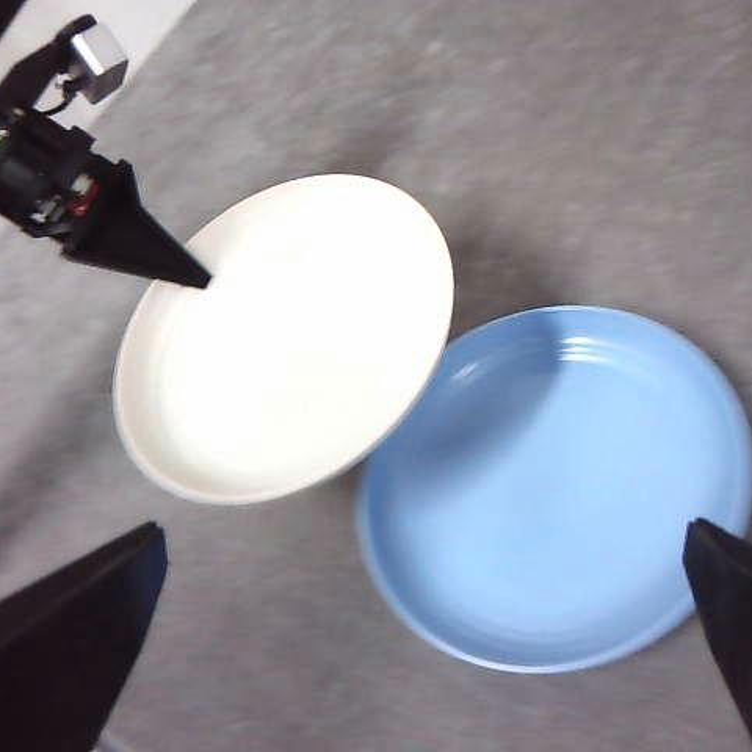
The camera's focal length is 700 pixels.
<question>In the frame, are the jaws right or left of the blue plate at (x=531, y=497)?</question>
<answer>left</answer>
<question>Hey, the place where the white plate at (x=260, y=379) is: how would the blue plate at (x=531, y=497) have to move to get there, in the camera's left/right, up/down and forward/back? I need it in m.</question>
<answer>left: 0.148 metres, up: 0.062 metres, forward: 0.016 metres</answer>
